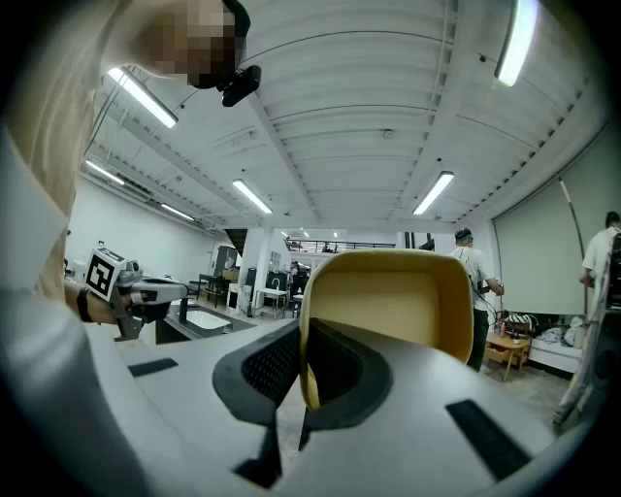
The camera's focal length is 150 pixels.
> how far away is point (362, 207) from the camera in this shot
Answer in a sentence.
Point (362, 207) sits about 3.21 m away.
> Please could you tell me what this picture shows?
A gripper holds the edge of a yellow container in a large indoor room, with a person close by and others in the background.
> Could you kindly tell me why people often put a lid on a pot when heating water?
A lid keeps heat in, so the water boils sooner.
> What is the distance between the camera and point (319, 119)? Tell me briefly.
About 1.37 m.
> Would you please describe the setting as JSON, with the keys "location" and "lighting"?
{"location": "indoors, large open room", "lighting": "long ceiling lights"}
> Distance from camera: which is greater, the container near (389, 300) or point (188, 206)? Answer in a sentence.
I'd go with point (188, 206).
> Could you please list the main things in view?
Yellow container, gripper jaws, people, sink, ceiling lights, furniture
